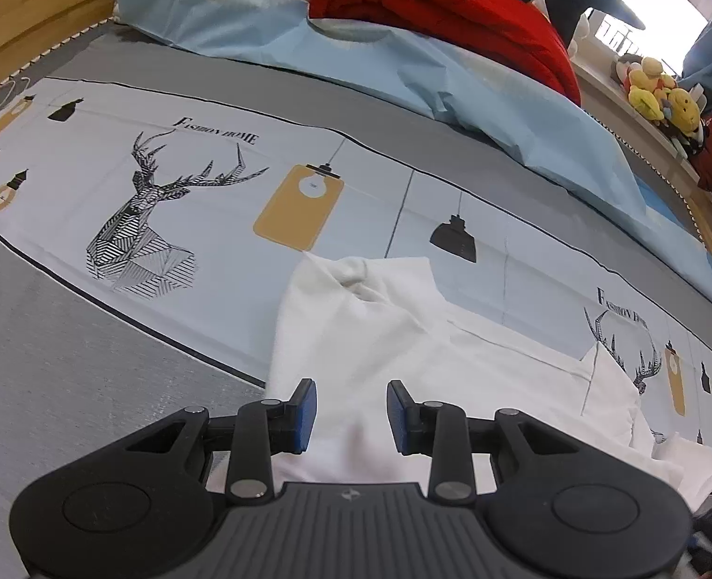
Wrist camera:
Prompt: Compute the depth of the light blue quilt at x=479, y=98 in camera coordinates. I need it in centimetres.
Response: The estimated depth of the light blue quilt at x=479, y=98 from the camera is 50.2cm.

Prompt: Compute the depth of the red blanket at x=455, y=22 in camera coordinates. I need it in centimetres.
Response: The estimated depth of the red blanket at x=455, y=22 from the camera is 45.9cm.

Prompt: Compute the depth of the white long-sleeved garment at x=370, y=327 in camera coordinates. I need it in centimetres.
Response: The estimated depth of the white long-sleeved garment at x=370, y=327 from the camera is 28.7cm.

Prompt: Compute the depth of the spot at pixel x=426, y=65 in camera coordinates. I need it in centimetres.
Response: The estimated depth of the spot at pixel x=426, y=65 from the camera is 50.5cm.

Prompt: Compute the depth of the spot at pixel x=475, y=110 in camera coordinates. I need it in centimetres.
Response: The estimated depth of the spot at pixel x=475, y=110 from the camera is 50.3cm.

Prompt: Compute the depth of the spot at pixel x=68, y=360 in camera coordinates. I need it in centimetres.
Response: The estimated depth of the spot at pixel x=68, y=360 from the camera is 21.3cm.

